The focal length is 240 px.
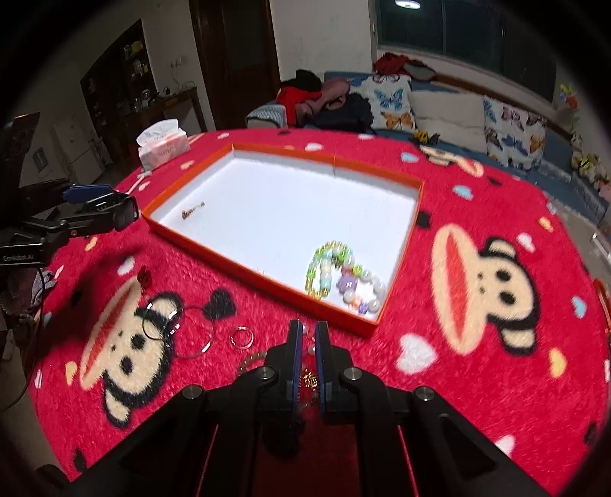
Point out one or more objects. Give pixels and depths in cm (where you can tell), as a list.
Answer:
- tray [264, 276]: 16.8 cm
- red knot charm [144, 276]: 20.9 cm
- gold bead bracelet [252, 359]
- small ring [243, 338]

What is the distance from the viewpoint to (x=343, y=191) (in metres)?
0.274

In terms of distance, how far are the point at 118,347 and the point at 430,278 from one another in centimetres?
30.4

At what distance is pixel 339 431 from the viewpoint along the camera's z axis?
0.400 ft

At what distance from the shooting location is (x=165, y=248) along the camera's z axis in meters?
0.242

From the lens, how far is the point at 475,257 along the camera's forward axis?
0.645 ft

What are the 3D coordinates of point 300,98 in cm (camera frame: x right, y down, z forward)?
(-3.9, -101.5, 118.1)

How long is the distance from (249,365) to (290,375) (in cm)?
9.0

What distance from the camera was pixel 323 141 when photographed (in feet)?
1.269

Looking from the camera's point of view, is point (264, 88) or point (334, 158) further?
point (264, 88)

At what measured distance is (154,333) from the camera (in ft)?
0.566

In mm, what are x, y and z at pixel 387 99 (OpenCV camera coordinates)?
(553, -1128, 1247)

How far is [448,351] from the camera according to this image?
5.75 inches

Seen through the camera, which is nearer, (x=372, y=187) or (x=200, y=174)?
(x=372, y=187)

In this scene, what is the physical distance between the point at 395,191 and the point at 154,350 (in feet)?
1.011

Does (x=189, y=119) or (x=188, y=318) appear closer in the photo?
(x=188, y=318)

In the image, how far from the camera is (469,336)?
0.150m

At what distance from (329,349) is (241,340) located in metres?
0.099
